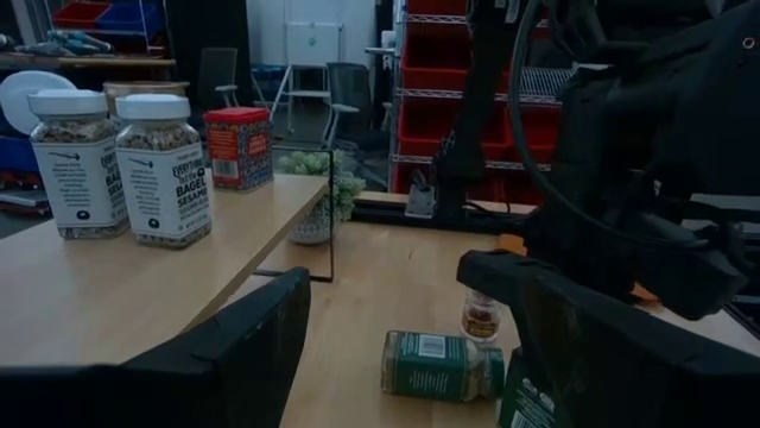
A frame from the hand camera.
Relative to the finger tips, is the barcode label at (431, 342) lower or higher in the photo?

lower

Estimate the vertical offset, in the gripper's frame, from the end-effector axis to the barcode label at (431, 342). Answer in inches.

down: 6.8

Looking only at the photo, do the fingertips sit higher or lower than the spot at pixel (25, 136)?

lower

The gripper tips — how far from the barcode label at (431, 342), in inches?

10.4

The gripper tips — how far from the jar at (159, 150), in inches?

9.0

